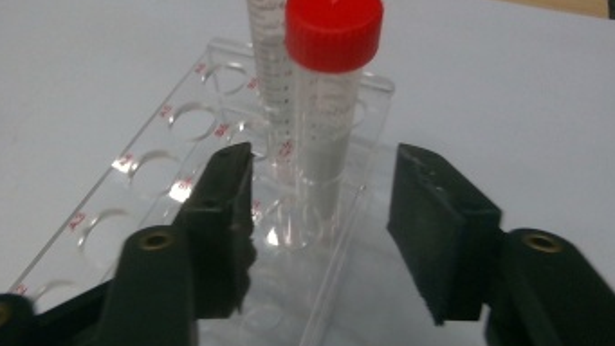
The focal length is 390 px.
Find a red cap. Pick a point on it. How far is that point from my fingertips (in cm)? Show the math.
Where the fingertips would meet: pixel (315, 177), depth ≈ 11.2 cm
Red cap: pixel (334, 9), depth ≈ 7.9 cm
Forward = object depth - fingertip depth = 7.9 - 11.2 = -3.3 cm
Right of the fingertips ≈ 0.1 cm
Down from the fingertips ≈ -3.6 cm
Total distance = sqrt(forward^2 + right^2 + down^2) = sqrt((-3.3)^2 + 0.1^2 + (-3.6)^2) = 4.9 cm
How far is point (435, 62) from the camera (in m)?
0.256
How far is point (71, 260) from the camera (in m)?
0.112
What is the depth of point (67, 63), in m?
0.270
